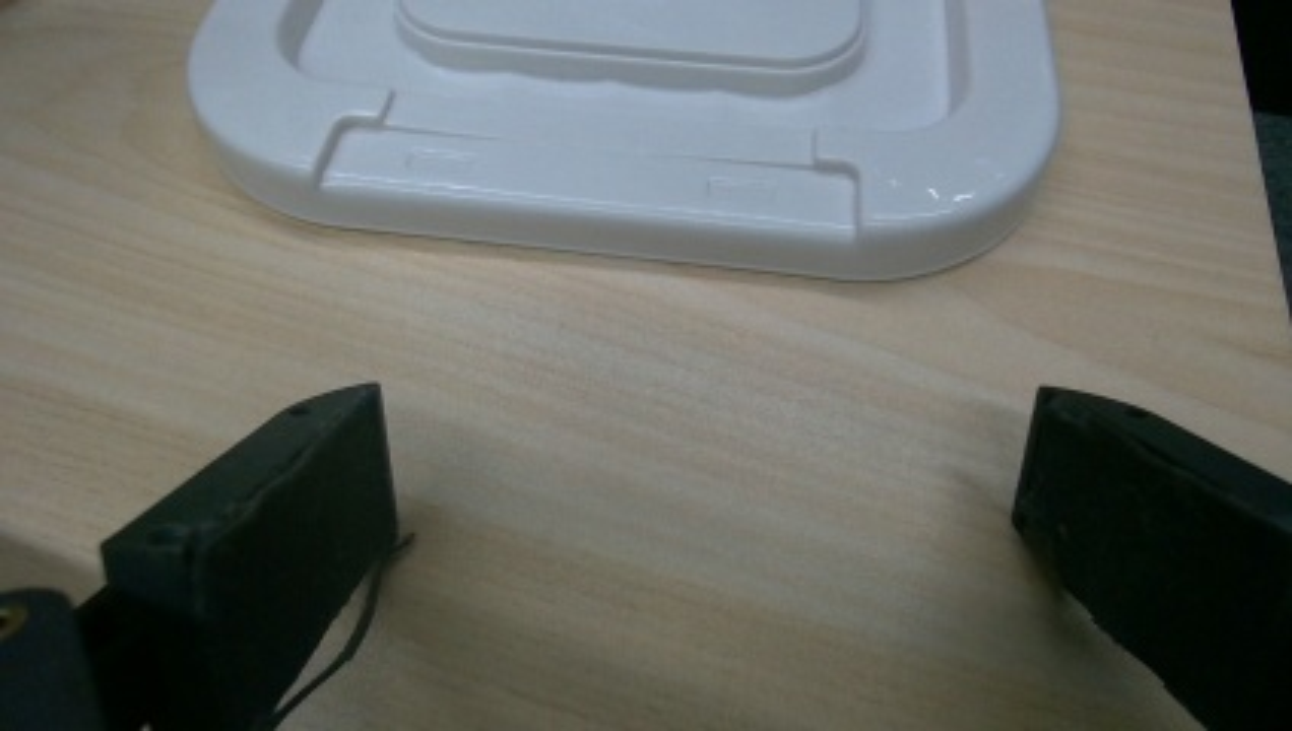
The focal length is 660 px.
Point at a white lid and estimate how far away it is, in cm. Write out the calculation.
Position in the image: (641, 138)
Opposite edges: (214, 140), (1052, 140)
Size in pixels = 1052 - 214 = 838 px
Physical size: about 14.8 cm
Distance from the camera = focal length * physical size / size in pixels = 660 * 14.8 / 838 = 11.7 cm
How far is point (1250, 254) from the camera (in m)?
0.120
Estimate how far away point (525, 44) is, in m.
0.130
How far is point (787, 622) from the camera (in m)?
0.092
